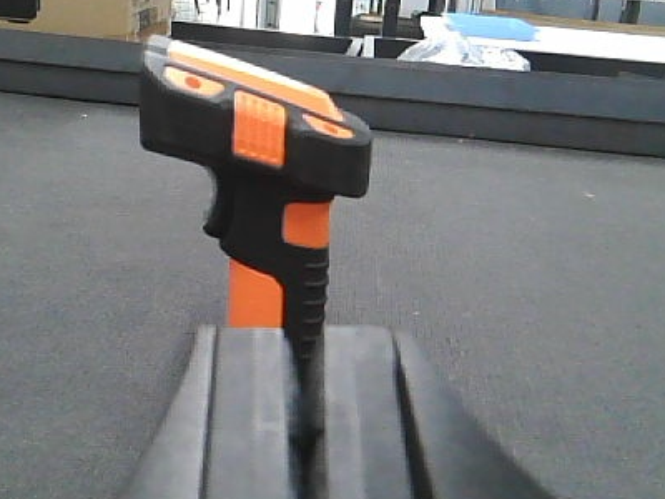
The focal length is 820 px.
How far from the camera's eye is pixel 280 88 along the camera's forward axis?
13.09 inches

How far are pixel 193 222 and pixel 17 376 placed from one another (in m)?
0.24

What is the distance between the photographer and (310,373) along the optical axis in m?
0.12

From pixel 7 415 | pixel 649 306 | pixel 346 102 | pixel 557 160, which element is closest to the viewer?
pixel 7 415

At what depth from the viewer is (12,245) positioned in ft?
1.93

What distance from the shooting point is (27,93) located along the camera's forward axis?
993 mm

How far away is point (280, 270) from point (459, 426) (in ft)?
0.86

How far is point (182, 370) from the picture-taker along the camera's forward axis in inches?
17.96

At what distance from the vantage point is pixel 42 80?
38.77 inches

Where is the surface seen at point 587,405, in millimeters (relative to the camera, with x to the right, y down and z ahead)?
(136, 82, 460)

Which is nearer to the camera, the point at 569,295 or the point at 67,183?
the point at 569,295

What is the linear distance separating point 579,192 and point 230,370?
0.75 m

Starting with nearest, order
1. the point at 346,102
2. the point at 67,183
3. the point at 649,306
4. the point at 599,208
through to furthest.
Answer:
the point at 649,306
the point at 67,183
the point at 599,208
the point at 346,102

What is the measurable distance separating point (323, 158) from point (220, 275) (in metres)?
0.27

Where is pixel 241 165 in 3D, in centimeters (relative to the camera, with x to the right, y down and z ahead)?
(-3.6, -3.3, 32.3)

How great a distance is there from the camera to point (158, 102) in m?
0.31

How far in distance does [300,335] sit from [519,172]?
1.795 feet

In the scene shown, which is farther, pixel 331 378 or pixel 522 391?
pixel 522 391

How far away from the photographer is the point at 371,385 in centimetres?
10.1

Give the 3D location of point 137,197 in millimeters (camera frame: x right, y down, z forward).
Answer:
(-166, -44, 696)

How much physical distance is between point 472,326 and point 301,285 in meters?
0.21

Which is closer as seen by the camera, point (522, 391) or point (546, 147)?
point (522, 391)

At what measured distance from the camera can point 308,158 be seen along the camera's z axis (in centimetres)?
32.1
